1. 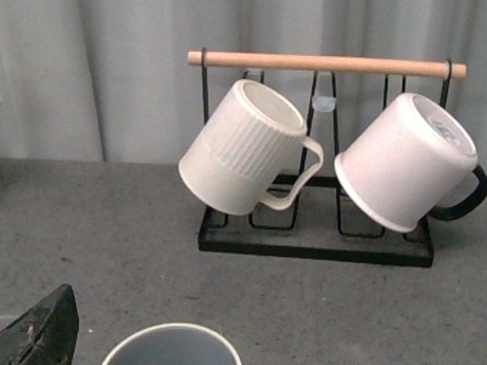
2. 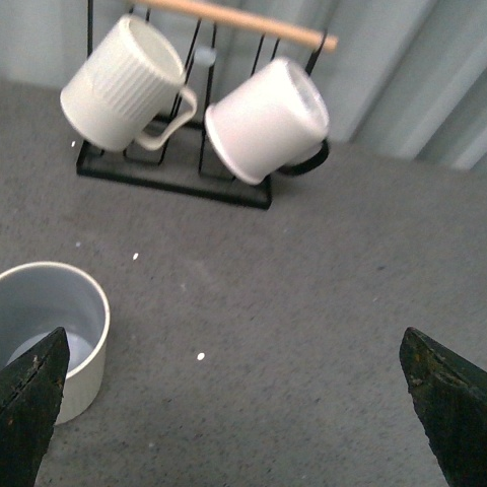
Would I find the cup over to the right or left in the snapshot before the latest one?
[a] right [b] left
a
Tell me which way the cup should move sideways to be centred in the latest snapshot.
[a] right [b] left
a
